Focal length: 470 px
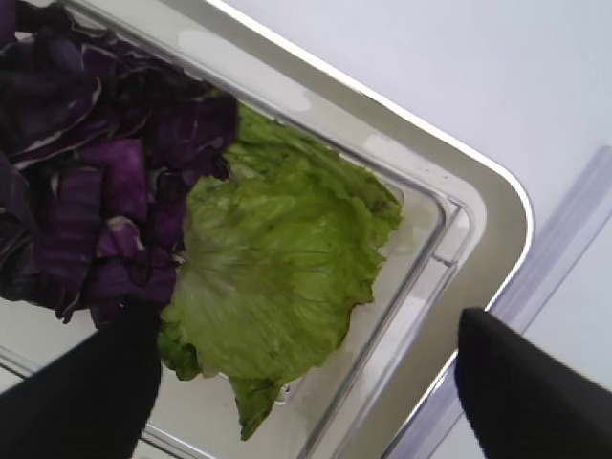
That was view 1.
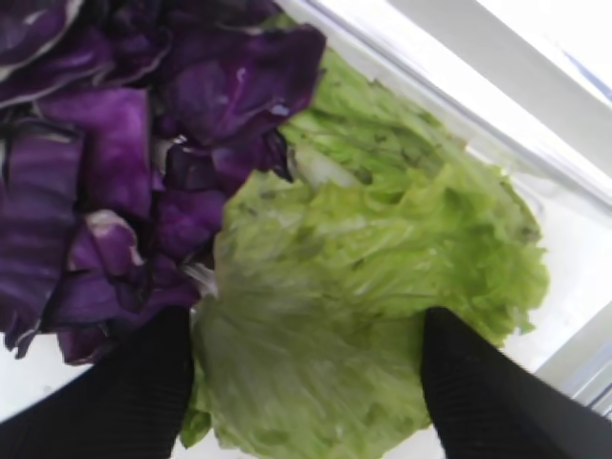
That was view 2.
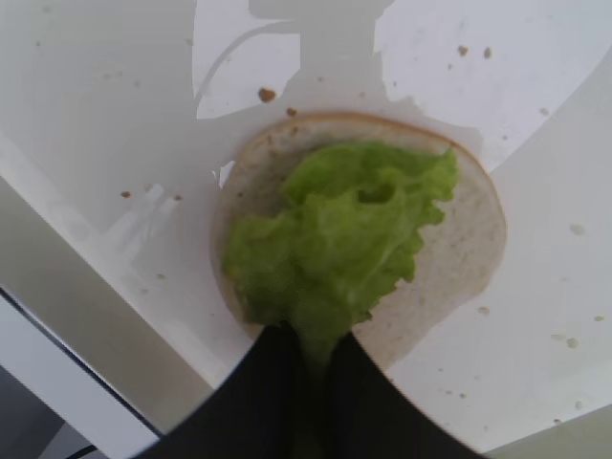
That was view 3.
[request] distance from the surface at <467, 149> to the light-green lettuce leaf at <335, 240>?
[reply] It comes to 0.061 m.
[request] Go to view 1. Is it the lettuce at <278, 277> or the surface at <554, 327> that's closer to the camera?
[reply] I'd say the lettuce at <278, 277>.
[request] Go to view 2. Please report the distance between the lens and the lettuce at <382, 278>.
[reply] Roughly 0.112 m from the viewpoint.
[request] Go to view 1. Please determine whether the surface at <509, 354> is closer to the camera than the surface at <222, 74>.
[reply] yes
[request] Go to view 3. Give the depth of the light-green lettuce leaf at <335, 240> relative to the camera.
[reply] It's roughly 0.104 m from the lens.
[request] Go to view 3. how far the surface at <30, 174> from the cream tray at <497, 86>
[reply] My estimate is 0.145 m.
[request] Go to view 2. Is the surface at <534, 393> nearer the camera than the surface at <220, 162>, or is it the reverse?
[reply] The surface at <534, 393>.
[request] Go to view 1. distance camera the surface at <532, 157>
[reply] Looks like 0.199 m.
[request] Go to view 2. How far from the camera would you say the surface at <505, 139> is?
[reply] That's 0.130 m.
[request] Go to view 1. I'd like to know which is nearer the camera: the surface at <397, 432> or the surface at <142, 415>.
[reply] The surface at <142, 415>.
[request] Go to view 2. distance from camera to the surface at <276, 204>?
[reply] I'd say 0.099 m.
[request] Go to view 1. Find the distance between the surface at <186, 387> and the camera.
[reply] About 0.230 m.
